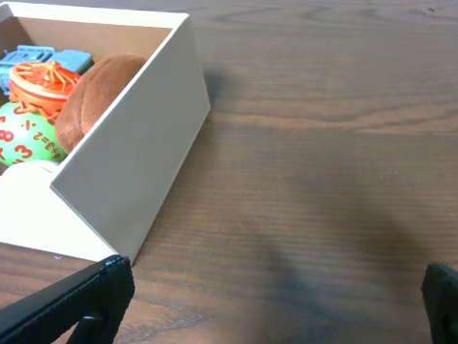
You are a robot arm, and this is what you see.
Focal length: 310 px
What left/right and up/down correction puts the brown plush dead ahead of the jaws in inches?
Left 5.0 inches, up 1.4 inches.

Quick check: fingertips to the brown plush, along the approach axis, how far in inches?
6.2 inches.

